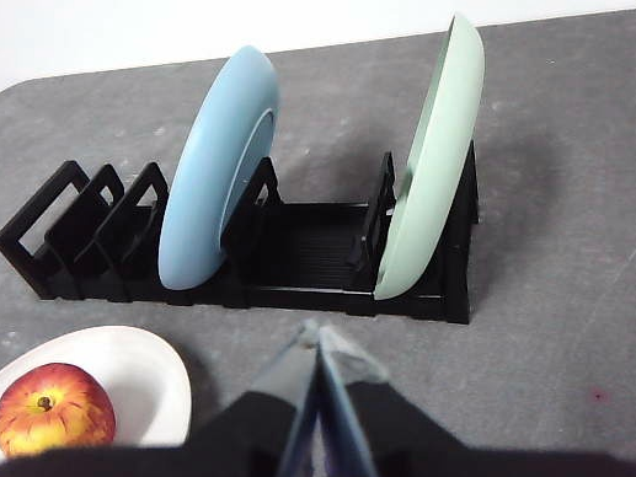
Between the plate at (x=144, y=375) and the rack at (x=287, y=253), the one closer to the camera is the plate.
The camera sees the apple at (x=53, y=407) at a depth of 356 mm.
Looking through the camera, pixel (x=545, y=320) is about 387 mm away.
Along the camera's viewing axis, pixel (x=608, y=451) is 315 mm out.
